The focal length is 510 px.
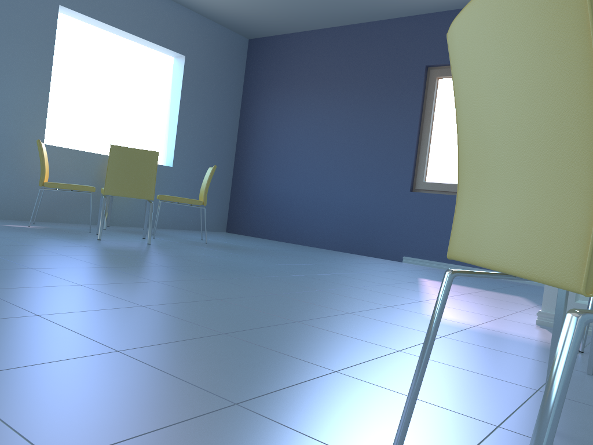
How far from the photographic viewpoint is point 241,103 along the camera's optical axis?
662cm

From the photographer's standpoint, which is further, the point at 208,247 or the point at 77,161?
the point at 77,161

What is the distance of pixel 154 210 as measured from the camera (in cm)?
573

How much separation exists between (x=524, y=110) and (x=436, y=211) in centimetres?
449

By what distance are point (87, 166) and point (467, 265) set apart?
3758 millimetres

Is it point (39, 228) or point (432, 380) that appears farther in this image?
point (39, 228)

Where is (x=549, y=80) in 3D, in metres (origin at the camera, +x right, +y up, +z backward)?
(0.28, 0.15, -0.56)

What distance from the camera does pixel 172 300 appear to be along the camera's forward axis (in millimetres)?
1886

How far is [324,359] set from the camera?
53.3 inches

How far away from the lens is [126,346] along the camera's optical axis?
1.26 meters

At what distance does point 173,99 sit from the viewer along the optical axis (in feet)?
19.4

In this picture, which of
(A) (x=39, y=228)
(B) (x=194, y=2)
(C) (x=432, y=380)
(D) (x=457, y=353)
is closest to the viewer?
(C) (x=432, y=380)

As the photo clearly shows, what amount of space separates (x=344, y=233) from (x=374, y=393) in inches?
176

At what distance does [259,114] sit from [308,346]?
5247 mm

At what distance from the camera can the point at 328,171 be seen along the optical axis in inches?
226

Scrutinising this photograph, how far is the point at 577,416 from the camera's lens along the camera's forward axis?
1.15m

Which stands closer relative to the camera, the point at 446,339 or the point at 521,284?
the point at 446,339

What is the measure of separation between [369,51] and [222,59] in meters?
1.86

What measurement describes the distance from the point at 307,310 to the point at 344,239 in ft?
11.8

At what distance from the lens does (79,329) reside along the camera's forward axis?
1353 mm

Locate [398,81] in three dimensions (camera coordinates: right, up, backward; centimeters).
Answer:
(105, 144, -528)

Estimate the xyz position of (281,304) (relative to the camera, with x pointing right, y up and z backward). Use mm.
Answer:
(-62, -330, -2067)

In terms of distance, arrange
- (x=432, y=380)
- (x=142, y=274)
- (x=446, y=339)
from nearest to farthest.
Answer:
(x=432, y=380) → (x=446, y=339) → (x=142, y=274)
